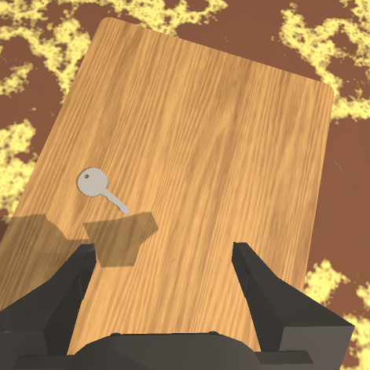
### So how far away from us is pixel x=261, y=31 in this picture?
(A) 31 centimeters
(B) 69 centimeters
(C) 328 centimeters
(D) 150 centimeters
A

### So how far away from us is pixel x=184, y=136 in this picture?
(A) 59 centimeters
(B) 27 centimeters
B

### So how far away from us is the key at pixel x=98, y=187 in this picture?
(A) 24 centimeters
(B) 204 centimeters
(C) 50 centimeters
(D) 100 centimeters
A

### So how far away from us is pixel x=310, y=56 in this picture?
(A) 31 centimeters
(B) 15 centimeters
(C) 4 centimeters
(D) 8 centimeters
A

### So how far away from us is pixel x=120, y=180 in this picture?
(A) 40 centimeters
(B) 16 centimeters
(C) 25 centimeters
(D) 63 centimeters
C

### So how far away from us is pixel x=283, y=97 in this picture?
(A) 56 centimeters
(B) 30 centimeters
B

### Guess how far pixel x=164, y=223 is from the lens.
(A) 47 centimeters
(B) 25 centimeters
B

